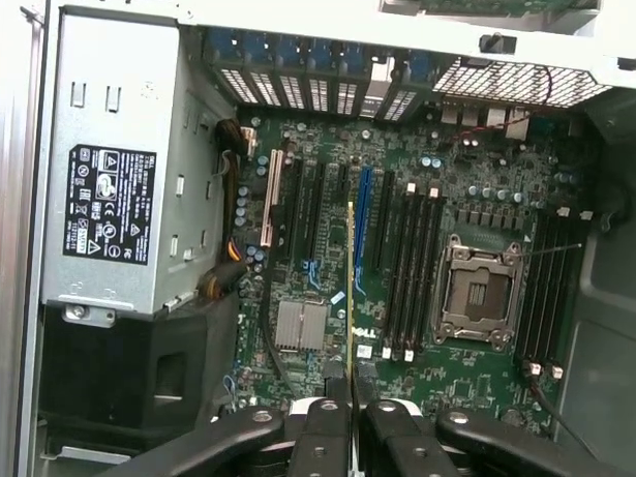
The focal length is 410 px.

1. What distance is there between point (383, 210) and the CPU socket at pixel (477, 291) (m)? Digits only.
0.114
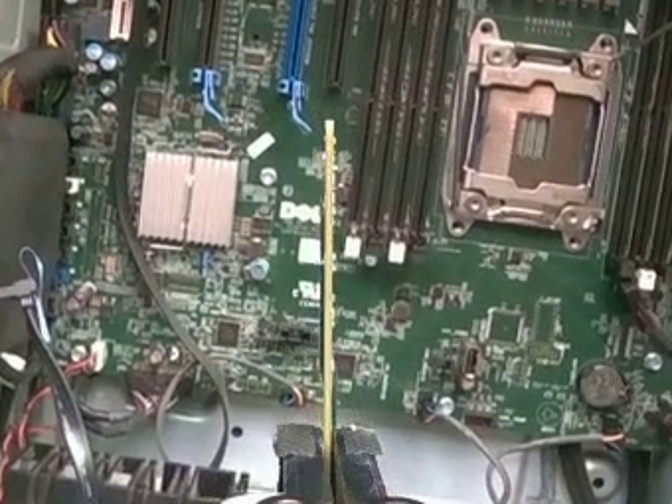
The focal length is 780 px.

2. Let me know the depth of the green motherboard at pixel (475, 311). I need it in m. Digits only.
0.384
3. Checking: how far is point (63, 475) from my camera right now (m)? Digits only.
0.316
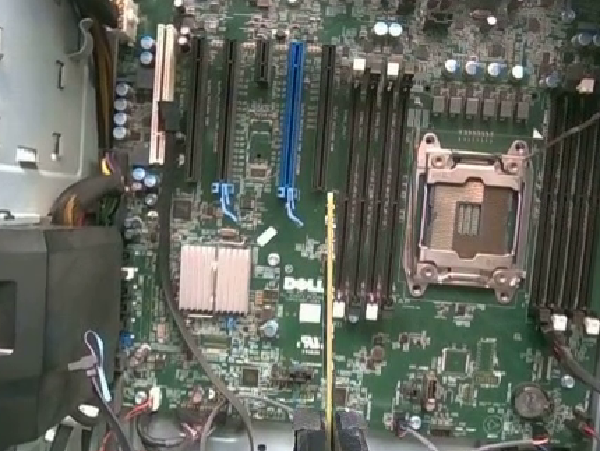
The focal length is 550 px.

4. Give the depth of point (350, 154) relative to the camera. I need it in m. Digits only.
0.349
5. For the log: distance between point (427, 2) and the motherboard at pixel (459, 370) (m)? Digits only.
0.233
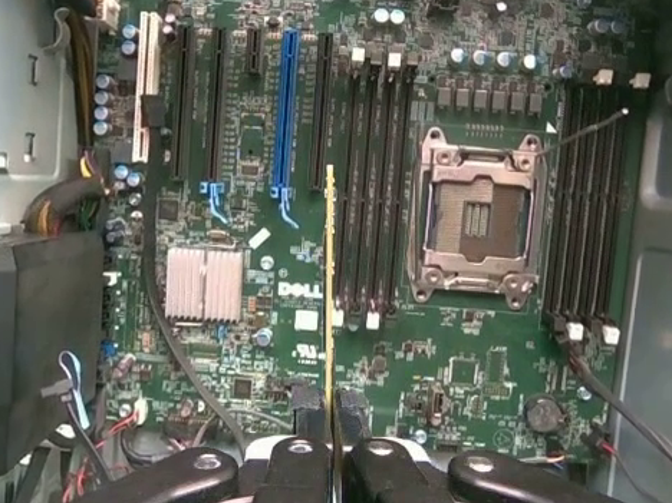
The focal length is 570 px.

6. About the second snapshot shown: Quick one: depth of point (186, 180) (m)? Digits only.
0.365
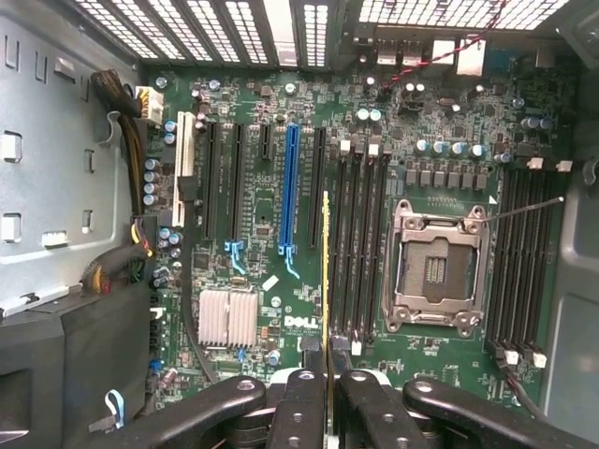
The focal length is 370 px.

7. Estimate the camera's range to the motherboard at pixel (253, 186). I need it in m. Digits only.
0.288
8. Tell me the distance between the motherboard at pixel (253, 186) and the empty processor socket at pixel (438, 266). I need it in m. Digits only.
0.156
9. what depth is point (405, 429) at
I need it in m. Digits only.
0.078
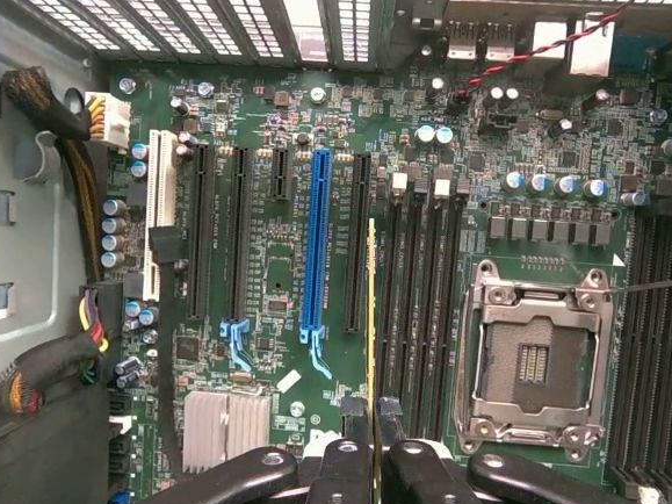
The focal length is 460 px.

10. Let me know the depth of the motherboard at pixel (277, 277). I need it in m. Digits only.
0.243
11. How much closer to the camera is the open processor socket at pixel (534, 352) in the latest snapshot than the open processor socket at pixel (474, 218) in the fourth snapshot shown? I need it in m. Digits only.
0.102
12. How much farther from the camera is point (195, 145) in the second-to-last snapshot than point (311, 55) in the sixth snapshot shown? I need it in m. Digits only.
0.064
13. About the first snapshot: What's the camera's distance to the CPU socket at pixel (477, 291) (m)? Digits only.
0.371
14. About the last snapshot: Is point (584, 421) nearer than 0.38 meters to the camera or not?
Yep
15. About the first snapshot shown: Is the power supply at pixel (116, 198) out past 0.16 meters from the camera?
Yep
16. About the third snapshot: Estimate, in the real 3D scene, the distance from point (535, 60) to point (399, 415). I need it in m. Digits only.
0.240
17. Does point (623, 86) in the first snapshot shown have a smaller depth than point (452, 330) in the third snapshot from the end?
Yep
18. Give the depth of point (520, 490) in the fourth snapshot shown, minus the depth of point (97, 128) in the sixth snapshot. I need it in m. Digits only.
-0.119
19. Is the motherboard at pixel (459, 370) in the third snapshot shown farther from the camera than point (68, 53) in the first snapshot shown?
Yep
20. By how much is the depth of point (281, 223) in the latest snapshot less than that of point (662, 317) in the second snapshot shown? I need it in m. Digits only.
0.146
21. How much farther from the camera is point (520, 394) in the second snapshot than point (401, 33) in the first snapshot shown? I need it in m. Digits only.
0.175
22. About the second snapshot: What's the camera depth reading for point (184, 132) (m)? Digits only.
0.368
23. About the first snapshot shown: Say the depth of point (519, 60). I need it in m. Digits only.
0.216
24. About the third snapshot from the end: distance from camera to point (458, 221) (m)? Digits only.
0.336
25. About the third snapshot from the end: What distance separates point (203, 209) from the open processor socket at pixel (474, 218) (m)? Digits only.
0.160
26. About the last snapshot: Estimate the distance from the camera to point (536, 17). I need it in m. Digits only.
0.204
